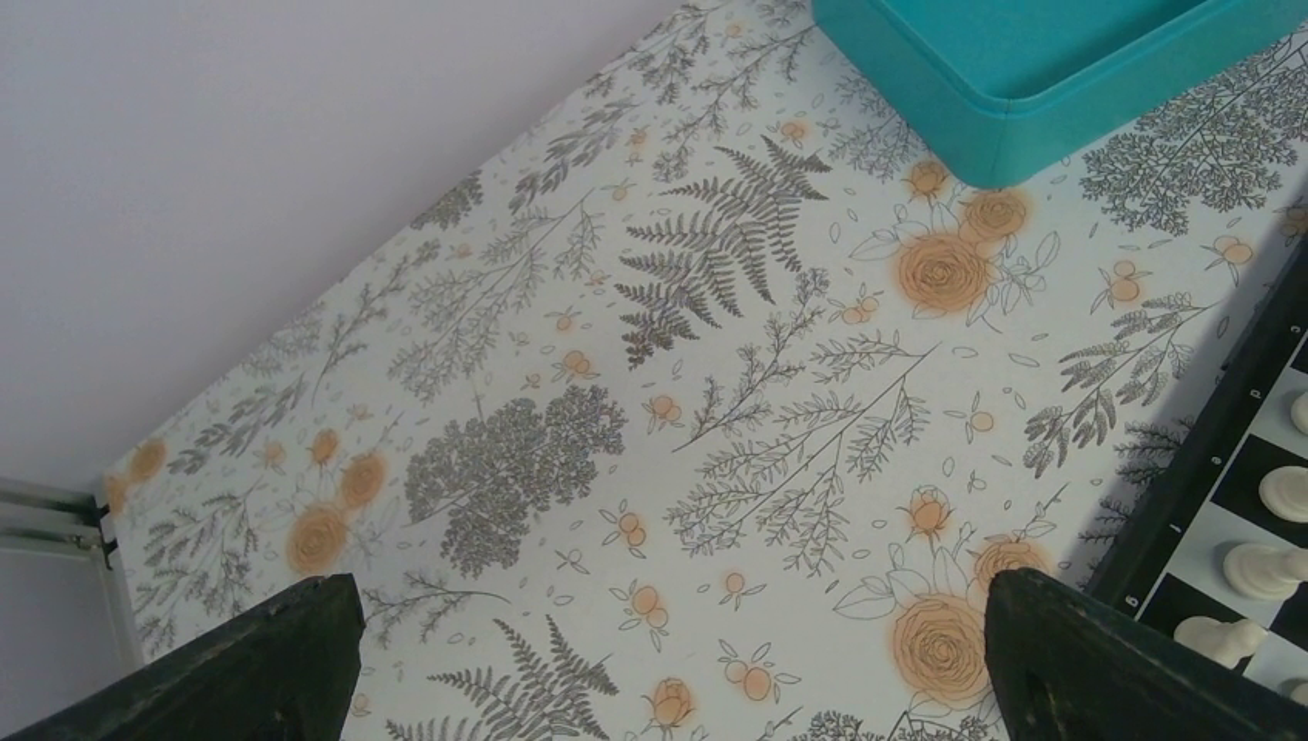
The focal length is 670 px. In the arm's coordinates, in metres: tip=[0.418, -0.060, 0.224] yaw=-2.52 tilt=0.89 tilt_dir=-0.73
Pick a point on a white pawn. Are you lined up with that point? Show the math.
White pawn: at (1228, 641)
Spot straight below the gripper: (809, 650)
Offset right in the picture ≈ 0.142 m
Offset up in the picture ≈ 0.001 m
Picture right, in the arm's axes = (cos(yaw), sin(yaw)) = (cos(-2.52), sin(-2.52)) = (-0.813, -0.582)
Picture up, in the arm's axes = (-sin(yaw), cos(yaw)) = (0.582, -0.813)
Move = offset right * picture right + offset up * picture up = 0.142 * (-0.813, -0.582) + 0.001 * (0.582, -0.813) = (-0.115, -0.083) m
Goal = tip + move = (0.418, -0.060) + (-0.115, -0.083) = (0.303, -0.143) m
Length of the move = sqrt((-0.115)^2 + (-0.083)^2) = 0.142 m
Lined up (within 0.02 m)? 0.142 >= 0.02, so no
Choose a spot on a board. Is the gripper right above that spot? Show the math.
Board: at (1200, 510)
Spot straight below the gripper: (809, 650)
Offset right in the picture ≈ 0.149 m
Offset up in the picture ≈ 0.045 m
Picture right, in the arm's axes = (cos(yaw), sin(yaw)) = (cos(-2.52), sin(-2.52)) = (-0.813, -0.582)
Picture up, in the arm's axes = (-sin(yaw), cos(yaw)) = (0.582, -0.813)
Move = offset right * picture right + offset up * picture up = 0.149 * (-0.813, -0.582) + 0.045 * (0.582, -0.813) = (-0.095, -0.123) m
Goal = tip + move = (0.418, -0.060) + (-0.095, -0.123) = (0.323, -0.183) m
Length of the move = sqrt((-0.095)^2 + (-0.123)^2) = 0.155 m
Lined up (within 0.02 m)? 0.155 >= 0.02, so no
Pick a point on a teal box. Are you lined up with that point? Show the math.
Teal box: at (1011, 77)
Spot straight below the gripper: (809, 650)
Offset right in the picture ≈ 0.136 m
Offset up in the picture ≈ 0.281 m
Picture right, in the arm's axes = (cos(yaw), sin(yaw)) = (cos(-2.52), sin(-2.52)) = (-0.813, -0.582)
Picture up, in the arm's axes = (-sin(yaw), cos(yaw)) = (0.582, -0.813)
Move = offset right * picture right + offset up * picture up = 0.136 * (-0.813, -0.582) + 0.281 * (0.582, -0.813) = (0.053, -0.308) m
Goal = tip + move = (0.418, -0.060) + (0.053, -0.308) = (0.471, -0.368) m
Length of the move = sqrt(0.053^2 + (-0.308)^2) = 0.313 m
Lined up (within 0.02 m)? 0.313 >= 0.02, so no
